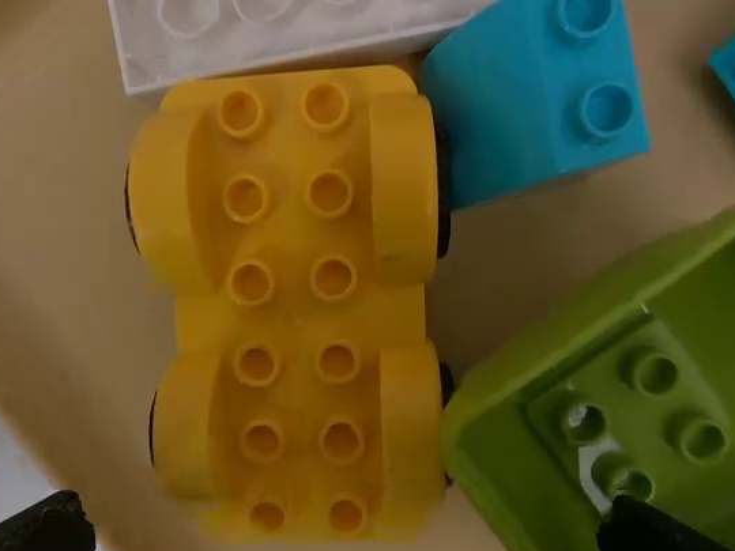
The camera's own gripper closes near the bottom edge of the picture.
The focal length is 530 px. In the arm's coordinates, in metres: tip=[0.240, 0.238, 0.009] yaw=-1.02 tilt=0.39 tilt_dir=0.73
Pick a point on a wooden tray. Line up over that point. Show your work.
Wooden tray: at (17, 274)
Spot straight below the gripper: (346, 505)
Offset right in the picture ≈ -0.085 m
Offset up in the picture ≈ 0.047 m
Picture right, in the arm's axes = (cos(yaw), sin(yaw)) = (cos(-1.02), sin(-1.02)) = (0.523, -0.852)
Picture up, in the arm's axes = (-sin(yaw), cos(yaw)) = (0.852, 0.523)
Move = offset right · picture right + offset up · picture up = -0.085 · (0.523, -0.852) + 0.047 · (0.852, 0.523) = (-0.004, 0.097) m
Target = tip + move = (0.240, 0.238) + (-0.004, 0.097) = (0.236, 0.335) m
Distance to move = √((-0.004)² + 0.097²) = 0.097 m
Lined up already (within 0.02 m)? 0.097 ≥ 0.02, so no
